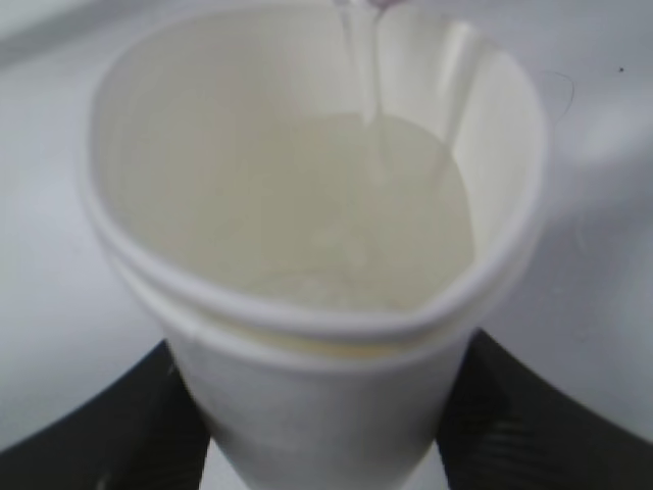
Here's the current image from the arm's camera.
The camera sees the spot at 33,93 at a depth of 0.34 m.
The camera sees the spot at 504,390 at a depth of 0.08 m.
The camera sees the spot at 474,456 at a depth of 0.09 m.
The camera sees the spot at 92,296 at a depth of 0.23 m.
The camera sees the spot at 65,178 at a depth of 0.28 m.
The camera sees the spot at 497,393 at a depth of 0.08 m.
